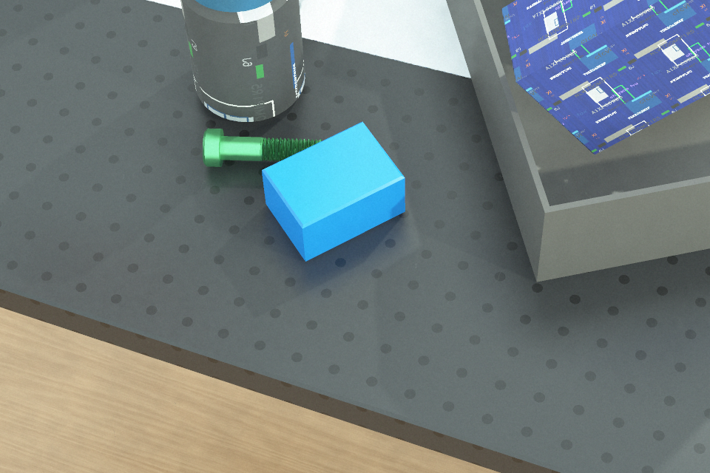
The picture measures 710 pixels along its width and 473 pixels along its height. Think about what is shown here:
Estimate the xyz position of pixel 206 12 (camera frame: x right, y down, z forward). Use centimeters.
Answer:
(-9.1, -13.7, 101.5)

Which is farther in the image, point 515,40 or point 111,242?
point 111,242

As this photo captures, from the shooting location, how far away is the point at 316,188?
1.021 meters

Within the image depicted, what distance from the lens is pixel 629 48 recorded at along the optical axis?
94.7 centimetres

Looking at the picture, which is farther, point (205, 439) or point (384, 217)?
point (205, 439)

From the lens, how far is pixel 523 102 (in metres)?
1.100

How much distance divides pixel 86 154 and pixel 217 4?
153mm

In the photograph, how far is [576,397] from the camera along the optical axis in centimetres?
98.0

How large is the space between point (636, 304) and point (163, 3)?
1.301ft

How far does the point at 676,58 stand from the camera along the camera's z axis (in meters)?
0.957

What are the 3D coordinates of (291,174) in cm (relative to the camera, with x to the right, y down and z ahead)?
(-3.9, -3.9, 102.8)

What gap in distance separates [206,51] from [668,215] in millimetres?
304

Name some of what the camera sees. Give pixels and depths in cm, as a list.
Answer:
- block (334, 191): 102.0 cm

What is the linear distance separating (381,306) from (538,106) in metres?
0.185

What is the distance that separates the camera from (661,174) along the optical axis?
106.4 centimetres

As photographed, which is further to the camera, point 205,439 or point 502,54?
point 205,439

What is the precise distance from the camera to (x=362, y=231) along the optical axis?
104.7 cm

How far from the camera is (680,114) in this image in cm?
109.1
